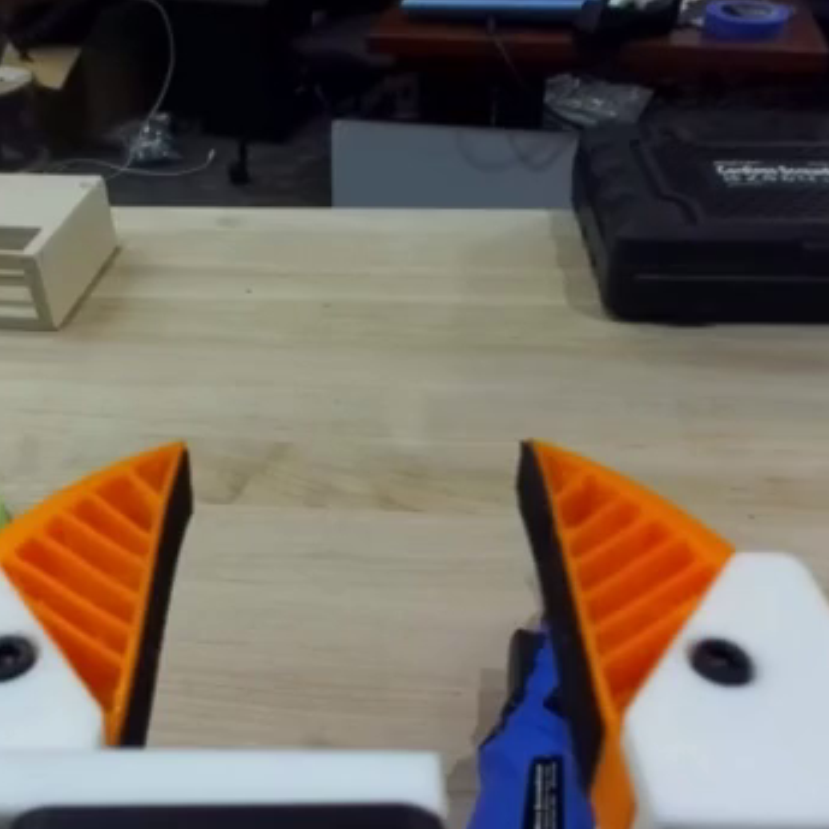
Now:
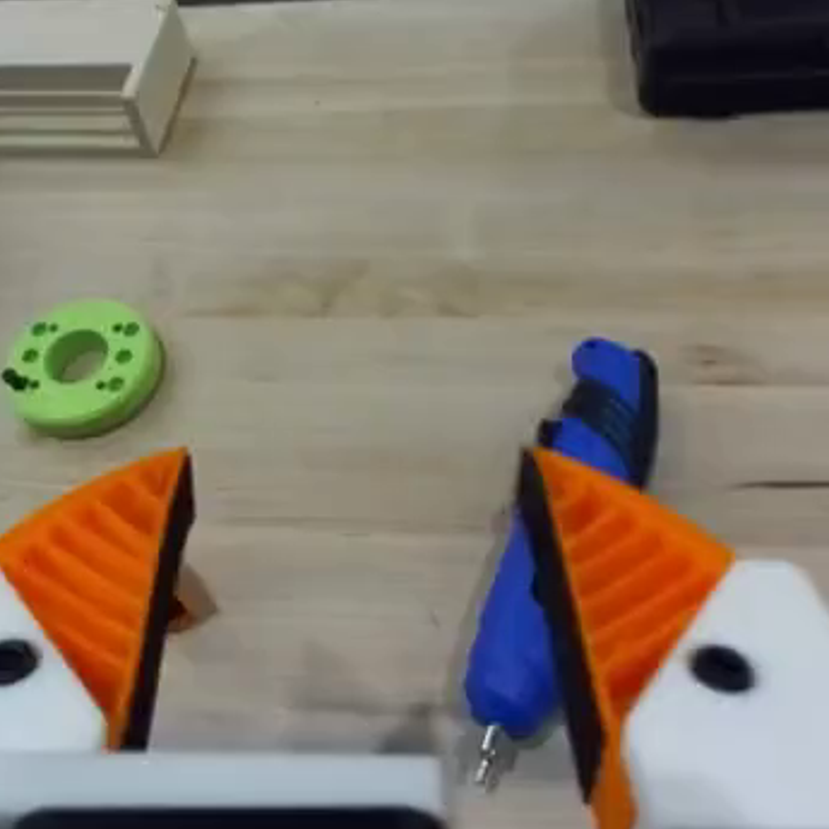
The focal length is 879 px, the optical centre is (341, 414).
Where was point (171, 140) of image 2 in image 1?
[77, 316]
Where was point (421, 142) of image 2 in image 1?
[362, 332]
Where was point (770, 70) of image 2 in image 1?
[745, 274]
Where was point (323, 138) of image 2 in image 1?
[250, 323]
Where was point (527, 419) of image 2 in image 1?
[492, 638]
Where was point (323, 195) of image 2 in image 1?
[243, 376]
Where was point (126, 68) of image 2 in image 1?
[33, 231]
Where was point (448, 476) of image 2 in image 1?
[383, 713]
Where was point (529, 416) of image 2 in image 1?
[496, 635]
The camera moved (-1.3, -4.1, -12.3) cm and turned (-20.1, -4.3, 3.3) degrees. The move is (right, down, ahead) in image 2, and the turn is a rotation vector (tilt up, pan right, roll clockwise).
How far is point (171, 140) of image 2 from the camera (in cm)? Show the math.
In image 1: (77, 316)
Lens distortion: small
Corrected for the turn = (77, 316) rotated by (20.1, 4.3, -3.3) degrees = (109, -2)
Parallax in y = -2 - 140 = -142 px
Pixels from centre = -2 - 414 = -416 px
Depth = (focal length × move down - pixels from centre × move ahead) / parallax = (879 × (-4.1) - (-416) × (-12.3)) / (-142) = (-3603.9 - 5116.8) / (-142) = -8720.7 / (-142) = 61.4 cm
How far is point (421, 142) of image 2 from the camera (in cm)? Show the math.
In image 1: (362, 332)
Lens distortion: small
Corrected for the turn = (362, 332) rotated by (20.1, 4.3, -3.3) degrees = (420, -8)
Parallax in y = -8 - 142 = -150 px
Pixels from centre = -8 - 414 = -422 px
Depth = (focal length × move down - pixels from centre × move ahead) / parallax = (879 × (-4.1) - (-422) × (-12.3)) / (-150) = (-3603.9 - 5190.6) / (-150) = -8794.5 / (-150) = 58.6 cm
